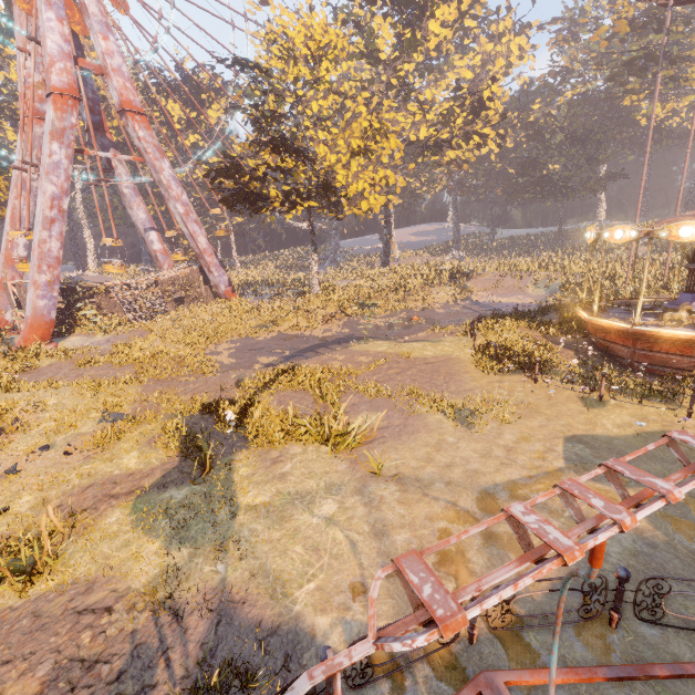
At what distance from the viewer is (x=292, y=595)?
18.0 ft

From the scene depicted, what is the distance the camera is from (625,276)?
24270 mm

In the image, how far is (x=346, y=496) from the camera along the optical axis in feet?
24.7

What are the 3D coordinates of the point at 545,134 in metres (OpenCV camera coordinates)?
(26.98, -29.12, 48.41)

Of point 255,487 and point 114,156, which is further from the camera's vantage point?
point 114,156

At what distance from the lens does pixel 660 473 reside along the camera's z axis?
7.81 m

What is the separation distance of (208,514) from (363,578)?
3.42 metres

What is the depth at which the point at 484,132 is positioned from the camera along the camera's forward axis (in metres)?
35.6

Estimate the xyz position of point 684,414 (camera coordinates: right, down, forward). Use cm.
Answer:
(942, 187, 998)

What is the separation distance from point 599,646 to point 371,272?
38.6 meters

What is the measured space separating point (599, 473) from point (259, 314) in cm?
2685

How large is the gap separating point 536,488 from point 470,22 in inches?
2505

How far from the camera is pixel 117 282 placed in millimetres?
27691

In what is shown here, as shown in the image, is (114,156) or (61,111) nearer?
(61,111)

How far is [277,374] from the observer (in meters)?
13.7

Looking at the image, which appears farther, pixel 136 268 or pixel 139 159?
pixel 136 268

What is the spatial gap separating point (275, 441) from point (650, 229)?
48.4 feet

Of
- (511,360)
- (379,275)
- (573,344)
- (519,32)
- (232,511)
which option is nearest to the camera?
(232,511)

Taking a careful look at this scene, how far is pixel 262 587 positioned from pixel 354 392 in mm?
7451

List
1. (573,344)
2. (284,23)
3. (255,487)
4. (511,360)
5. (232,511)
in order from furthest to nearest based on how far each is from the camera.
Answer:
(284,23) > (573,344) > (511,360) > (255,487) > (232,511)

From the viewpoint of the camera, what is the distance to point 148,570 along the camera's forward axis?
20.0 feet

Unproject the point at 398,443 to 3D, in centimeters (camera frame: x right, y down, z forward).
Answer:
(136, 253, 940)

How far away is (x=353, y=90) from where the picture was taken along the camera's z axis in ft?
81.9
